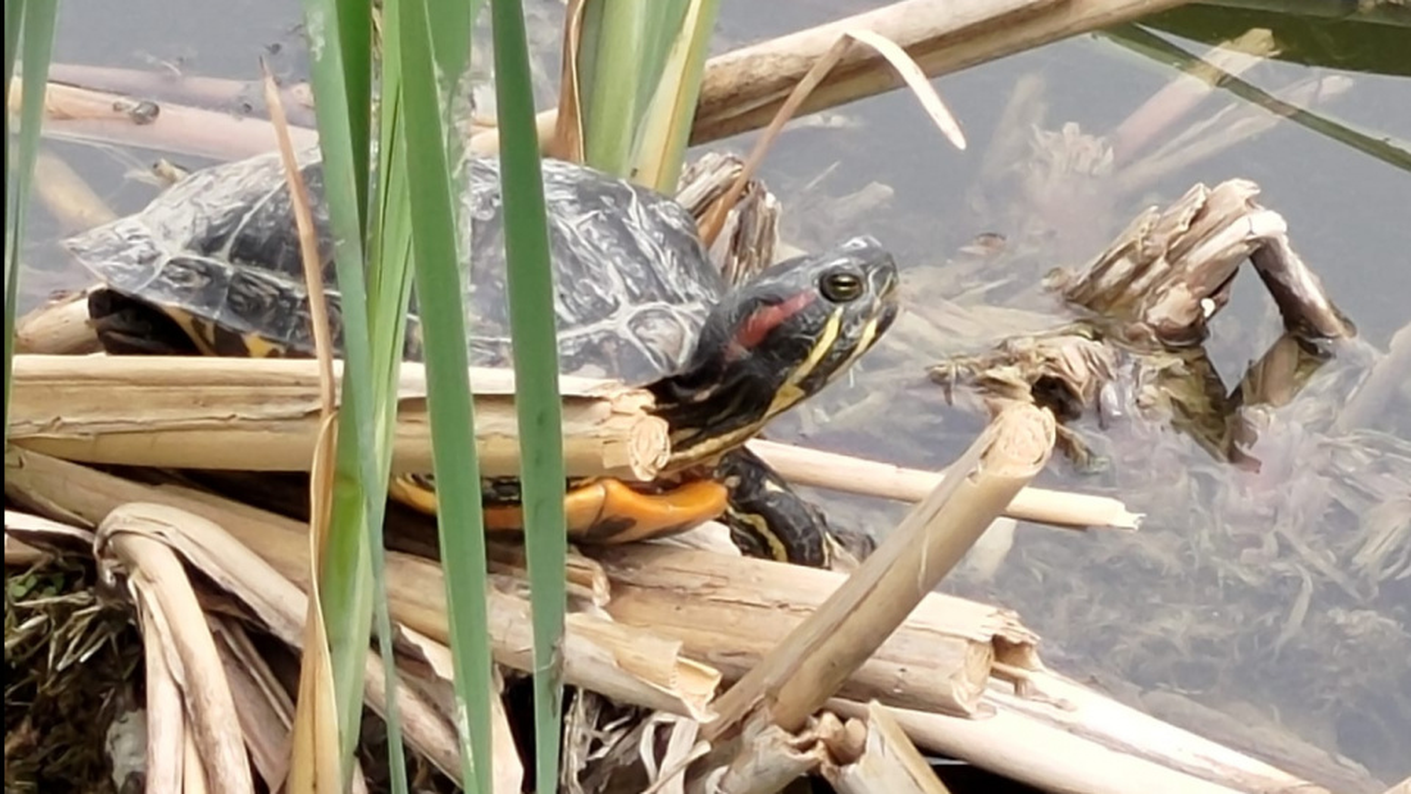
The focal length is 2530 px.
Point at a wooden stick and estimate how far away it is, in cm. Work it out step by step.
Position in the image: (288, 418)
Endpoints: (11, 405), (663, 431)
Size in the image = sqrt((663 - 11)**2 + (431 - 405)**2) = 653 px
True size ~ 16.6 cm
Distance from the camera = focal length * true size / size in the image = 2530 * 16.6 / 653 = 64.3 cm
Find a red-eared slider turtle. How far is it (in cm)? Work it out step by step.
Position in the image: (600, 310)
Endpoints: (71, 240), (829, 381)
Size in the image = sqrt((829 - 71)**2 + (381 - 240)**2) = 771 px
True size ~ 21.6 cm
Distance from the camera = focal length * true size / size in the image = 2530 * 21.6 / 771 = 70.9 cm
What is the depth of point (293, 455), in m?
0.64
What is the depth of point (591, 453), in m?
0.60
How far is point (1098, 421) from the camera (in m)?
0.88
